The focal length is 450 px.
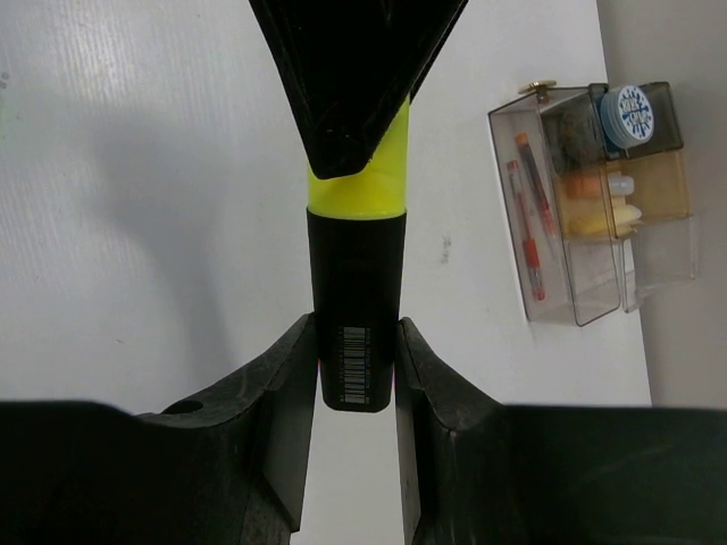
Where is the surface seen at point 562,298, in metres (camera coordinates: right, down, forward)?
(0.215, 0.033, 0.504)

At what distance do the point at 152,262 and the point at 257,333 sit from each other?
0.086 metres

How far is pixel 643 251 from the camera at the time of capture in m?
0.585

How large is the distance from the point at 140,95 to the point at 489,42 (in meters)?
0.342

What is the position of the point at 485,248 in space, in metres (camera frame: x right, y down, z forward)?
(0.112, -0.021, 0.447)

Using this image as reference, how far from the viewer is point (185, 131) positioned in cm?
30.4

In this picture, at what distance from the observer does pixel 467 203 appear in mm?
436

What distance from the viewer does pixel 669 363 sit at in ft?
1.916

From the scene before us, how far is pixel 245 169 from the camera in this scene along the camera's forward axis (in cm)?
32.5

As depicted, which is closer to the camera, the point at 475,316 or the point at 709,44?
the point at 475,316

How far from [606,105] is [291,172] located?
0.334 metres

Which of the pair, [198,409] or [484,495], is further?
[198,409]

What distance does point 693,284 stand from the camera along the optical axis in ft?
1.784

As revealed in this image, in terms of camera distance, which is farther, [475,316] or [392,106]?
[475,316]

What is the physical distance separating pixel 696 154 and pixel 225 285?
0.541 meters

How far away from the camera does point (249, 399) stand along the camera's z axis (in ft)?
0.262

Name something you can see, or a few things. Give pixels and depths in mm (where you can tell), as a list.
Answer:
- black highlighter (356, 284): 128 mm
- clear organiser (596, 288)

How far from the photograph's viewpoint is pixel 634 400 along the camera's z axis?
579 millimetres
